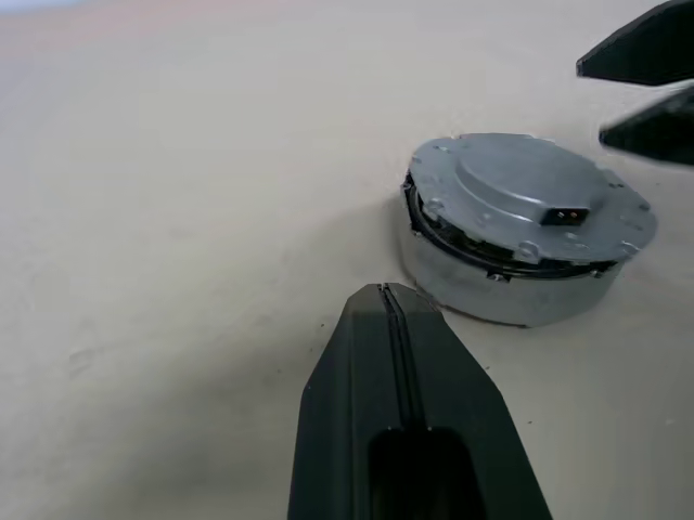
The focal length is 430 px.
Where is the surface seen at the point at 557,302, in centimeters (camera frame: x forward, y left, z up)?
(15.7, -7.9, -1.6)

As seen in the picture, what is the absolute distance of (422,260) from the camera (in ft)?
0.561

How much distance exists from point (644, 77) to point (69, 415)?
0.249 meters

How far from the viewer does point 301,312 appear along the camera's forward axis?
173 mm

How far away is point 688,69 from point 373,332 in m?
0.180

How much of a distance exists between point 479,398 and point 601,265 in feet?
0.367

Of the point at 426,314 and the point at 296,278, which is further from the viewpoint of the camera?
the point at 296,278

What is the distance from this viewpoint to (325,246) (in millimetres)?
200

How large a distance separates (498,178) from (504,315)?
0.052 meters

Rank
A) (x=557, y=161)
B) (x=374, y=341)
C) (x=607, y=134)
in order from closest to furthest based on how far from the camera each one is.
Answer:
(x=374, y=341)
(x=607, y=134)
(x=557, y=161)

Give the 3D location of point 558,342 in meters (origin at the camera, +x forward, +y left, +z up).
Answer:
(0.161, -0.082, -0.032)

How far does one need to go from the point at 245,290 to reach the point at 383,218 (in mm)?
77

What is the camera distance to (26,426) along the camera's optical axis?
14.1 centimetres

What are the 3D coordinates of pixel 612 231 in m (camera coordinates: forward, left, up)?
(0.152, -0.096, 0.010)

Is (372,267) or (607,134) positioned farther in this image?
(372,267)

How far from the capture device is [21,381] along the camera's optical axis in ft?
0.503

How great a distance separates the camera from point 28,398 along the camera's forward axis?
14.9 centimetres

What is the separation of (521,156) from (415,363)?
139 mm

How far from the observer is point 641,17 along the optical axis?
0.544 ft

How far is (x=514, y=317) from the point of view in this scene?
16.2cm

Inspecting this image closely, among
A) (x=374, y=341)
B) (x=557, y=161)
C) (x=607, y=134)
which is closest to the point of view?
(x=374, y=341)

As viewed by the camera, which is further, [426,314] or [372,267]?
[372,267]

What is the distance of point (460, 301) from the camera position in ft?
0.546
